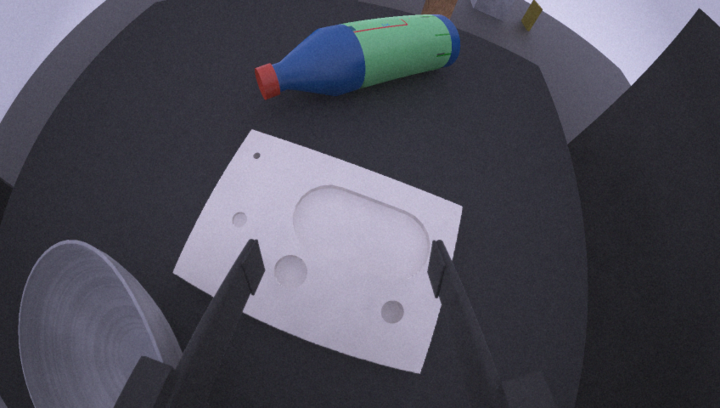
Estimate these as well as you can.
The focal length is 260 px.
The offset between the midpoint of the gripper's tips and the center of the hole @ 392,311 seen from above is 5cm.
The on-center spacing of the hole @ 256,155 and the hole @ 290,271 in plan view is 9cm.
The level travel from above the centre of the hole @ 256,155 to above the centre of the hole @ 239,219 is 5cm.
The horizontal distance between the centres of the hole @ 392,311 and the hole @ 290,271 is 7cm.
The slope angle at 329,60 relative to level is 53°.
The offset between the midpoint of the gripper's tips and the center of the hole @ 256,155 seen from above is 11cm.
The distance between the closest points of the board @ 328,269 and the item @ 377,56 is 3cm.
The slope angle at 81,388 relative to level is 54°.
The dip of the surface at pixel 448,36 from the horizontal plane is 43°.
